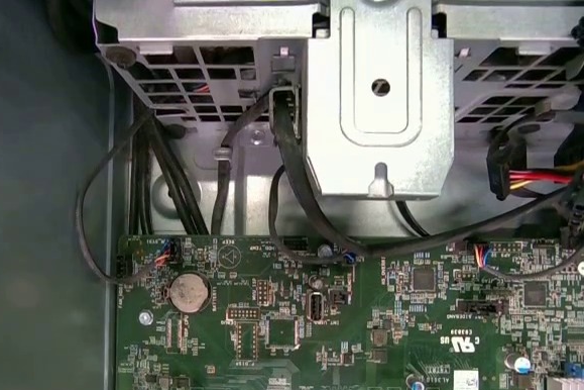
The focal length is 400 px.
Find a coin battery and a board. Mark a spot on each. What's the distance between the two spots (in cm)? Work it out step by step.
Coin battery: at (189, 293), depth: about 20.6 cm
Board: at (342, 334), depth: about 20.9 cm
Difference in the image plane: about 8.3 cm
Depth difference = 20.9 - 20.6 = 0.3 cm
Straight-line distance = sqrt(difference in the image plane^2 + depth difference^2) = sqrt(8.3^2 + 0.3^2) = 8.3 cm
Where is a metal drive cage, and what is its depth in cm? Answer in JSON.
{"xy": [382, 101], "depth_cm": 12.9}
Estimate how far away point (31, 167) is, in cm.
14.3
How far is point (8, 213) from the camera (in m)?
0.130
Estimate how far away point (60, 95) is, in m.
0.160
